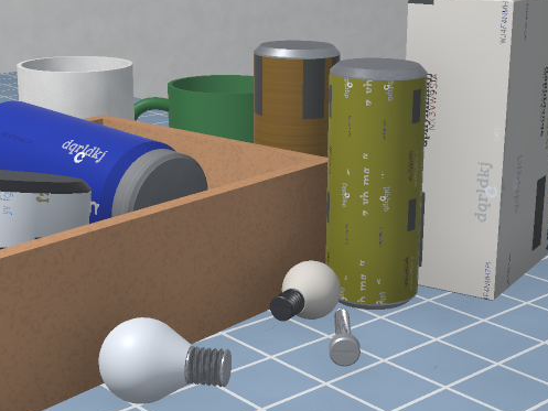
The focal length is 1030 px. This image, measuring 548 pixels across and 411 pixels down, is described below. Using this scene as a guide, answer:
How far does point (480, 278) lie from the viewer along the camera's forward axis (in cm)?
58.4

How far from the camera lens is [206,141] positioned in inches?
25.40

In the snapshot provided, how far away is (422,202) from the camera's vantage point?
0.593 m

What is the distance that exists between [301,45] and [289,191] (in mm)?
108

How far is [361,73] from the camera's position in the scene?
535mm

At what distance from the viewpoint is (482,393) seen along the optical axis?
1.547 ft

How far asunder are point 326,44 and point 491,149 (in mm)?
131

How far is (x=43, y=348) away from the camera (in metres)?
0.450

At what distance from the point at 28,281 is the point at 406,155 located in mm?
214

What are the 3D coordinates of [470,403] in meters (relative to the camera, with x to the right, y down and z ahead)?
(0.089, 0.090, 0.462)

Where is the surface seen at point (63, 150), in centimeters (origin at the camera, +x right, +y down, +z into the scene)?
(-11.2, -2.9, 54.9)

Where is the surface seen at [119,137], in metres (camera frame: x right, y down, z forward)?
(-0.081, -0.036, 0.546)

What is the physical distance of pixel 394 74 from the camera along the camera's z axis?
533mm

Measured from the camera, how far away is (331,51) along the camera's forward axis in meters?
0.617

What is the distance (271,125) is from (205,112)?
0.152 meters

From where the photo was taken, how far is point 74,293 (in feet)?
1.503
